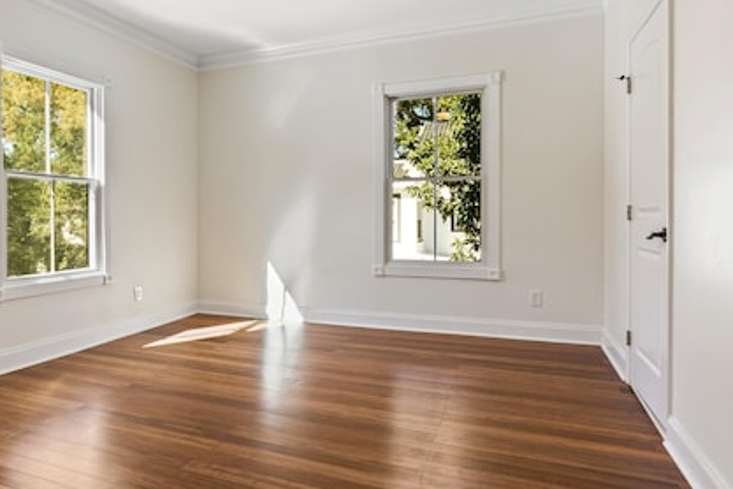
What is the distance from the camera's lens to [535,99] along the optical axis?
4.35 metres

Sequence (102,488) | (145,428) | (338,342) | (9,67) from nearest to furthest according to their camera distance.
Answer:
(102,488)
(145,428)
(9,67)
(338,342)

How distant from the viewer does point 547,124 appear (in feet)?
14.2

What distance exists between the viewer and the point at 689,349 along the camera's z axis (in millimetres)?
2241

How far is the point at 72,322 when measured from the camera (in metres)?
3.77

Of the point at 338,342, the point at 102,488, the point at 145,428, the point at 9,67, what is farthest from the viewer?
the point at 338,342

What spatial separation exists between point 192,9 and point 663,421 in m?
4.07

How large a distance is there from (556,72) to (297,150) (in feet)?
7.65

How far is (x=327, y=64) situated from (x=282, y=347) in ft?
8.73

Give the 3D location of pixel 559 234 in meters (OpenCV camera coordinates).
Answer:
(1.51, -0.09, 4.36)

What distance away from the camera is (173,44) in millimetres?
4730

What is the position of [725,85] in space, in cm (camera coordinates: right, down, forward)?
(118, -54, 186)

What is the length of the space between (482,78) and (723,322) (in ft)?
9.94

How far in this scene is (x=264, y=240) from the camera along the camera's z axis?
16.8ft

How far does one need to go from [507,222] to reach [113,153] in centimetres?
338

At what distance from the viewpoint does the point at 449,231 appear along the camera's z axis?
4.73 m

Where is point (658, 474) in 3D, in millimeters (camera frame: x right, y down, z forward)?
(1129, 896, 2275)

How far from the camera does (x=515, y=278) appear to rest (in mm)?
4478

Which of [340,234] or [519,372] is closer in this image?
[519,372]

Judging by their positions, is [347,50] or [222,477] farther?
[347,50]

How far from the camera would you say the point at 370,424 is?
2627mm

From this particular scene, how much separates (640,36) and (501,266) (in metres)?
2.07

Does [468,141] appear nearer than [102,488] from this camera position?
No
